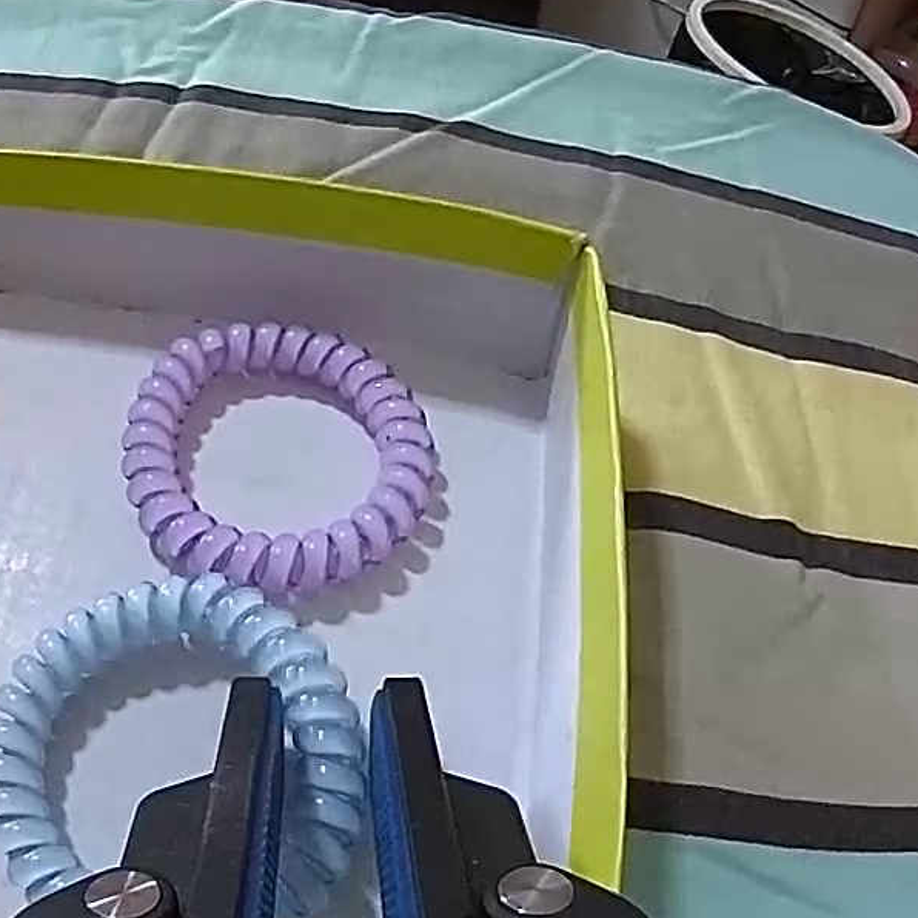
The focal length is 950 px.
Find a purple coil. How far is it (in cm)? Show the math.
Position in the image: (294, 561)
Edges: (128, 418), (428, 502)
Size in the image = √((428 − 128)² + (502 − 418)²) = 312 px
True size ≈ 5.1 cm
Distance = focal length × true size ÷ size in the image = 950 × 5.1 ÷ 312 = 15.5 cm
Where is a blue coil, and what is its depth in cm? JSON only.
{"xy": [201, 610], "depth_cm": 13.5}
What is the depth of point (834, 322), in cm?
19.0
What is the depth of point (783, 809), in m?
0.13
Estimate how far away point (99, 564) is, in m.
0.15
